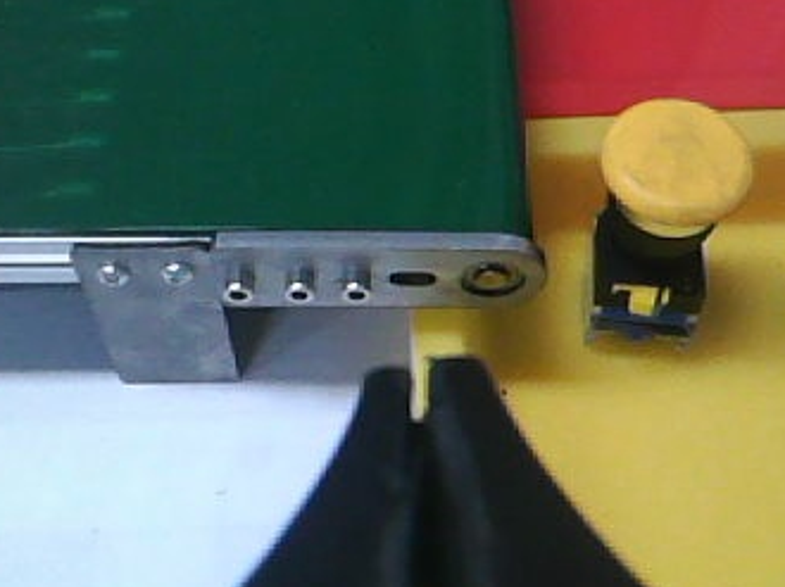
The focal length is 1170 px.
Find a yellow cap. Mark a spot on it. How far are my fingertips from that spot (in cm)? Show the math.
Where the fingertips would meet: at (446, 457), depth ≈ 11.7 cm
Yellow cap: at (674, 158), depth ≈ 28.7 cm
Forward = object depth - fingertip depth = 28.7 - 11.7 = 17.0 cm
Right of the fingertips ≈ 6.0 cm
Down from the fingertips ≈ -2.7 cm
Total distance = sqrt(forward^2 + right^2 + down^2) = sqrt(17.0^2 + 6.0^2 + (-2.7)^2) = 18.2 cm
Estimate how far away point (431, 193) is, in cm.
28.8
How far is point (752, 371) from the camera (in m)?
0.34
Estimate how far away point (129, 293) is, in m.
0.29
